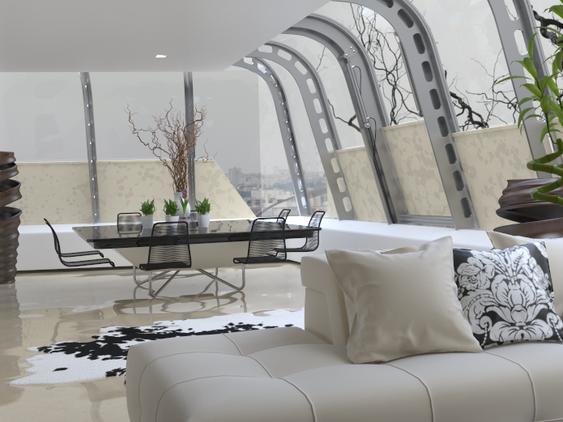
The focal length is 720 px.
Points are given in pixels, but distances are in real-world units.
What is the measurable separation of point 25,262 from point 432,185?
6.65 m

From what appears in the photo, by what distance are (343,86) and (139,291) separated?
371 cm

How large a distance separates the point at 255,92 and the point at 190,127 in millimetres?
1185

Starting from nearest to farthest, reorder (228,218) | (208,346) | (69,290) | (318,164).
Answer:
1. (208,346)
2. (69,290)
3. (318,164)
4. (228,218)

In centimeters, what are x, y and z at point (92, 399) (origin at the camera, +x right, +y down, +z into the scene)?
(-110, 110, 435)

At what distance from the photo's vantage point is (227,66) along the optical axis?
9805 millimetres

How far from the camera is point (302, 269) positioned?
12.6 feet

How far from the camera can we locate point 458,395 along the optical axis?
2.68 meters

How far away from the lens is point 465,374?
2763 mm

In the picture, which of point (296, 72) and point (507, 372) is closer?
point (507, 372)

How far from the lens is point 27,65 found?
375 inches

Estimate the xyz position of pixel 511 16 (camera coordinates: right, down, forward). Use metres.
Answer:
(1.98, -1.67, 5.99)

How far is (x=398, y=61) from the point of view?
7.97 m

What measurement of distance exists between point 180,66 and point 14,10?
3.32m

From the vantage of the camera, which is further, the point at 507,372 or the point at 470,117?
the point at 470,117

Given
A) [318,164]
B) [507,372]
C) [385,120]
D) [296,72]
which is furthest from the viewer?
[318,164]

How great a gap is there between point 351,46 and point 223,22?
1963 millimetres

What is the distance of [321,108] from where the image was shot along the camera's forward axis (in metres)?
10.4

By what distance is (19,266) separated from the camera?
11.4m

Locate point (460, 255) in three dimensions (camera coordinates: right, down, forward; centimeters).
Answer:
(84, 21, 334)

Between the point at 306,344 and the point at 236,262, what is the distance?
4637 millimetres

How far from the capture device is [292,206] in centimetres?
1225
